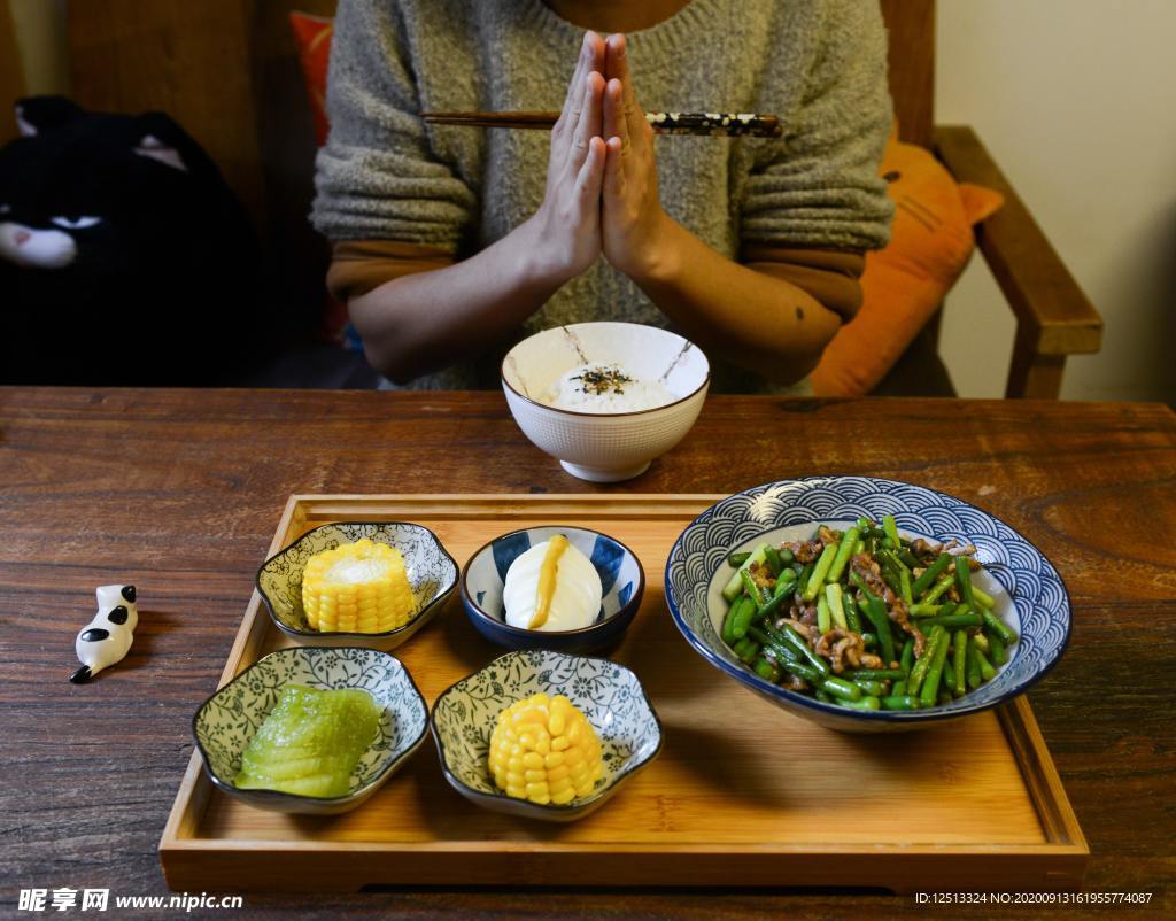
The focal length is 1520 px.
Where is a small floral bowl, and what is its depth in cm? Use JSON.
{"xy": [311, 672], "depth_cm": 71.3}
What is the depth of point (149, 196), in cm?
132.8
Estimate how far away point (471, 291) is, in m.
0.983
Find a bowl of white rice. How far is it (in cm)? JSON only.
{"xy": [605, 395], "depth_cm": 86.3}
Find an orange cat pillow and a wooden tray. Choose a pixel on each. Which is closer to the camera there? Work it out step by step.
Orange cat pillow: pixel (904, 269), depth ≈ 132.7 cm
Wooden tray: pixel (682, 798), depth ≈ 67.6 cm
Depths: 67.6 < 132.7
Closer: wooden tray
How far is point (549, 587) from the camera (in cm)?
73.8
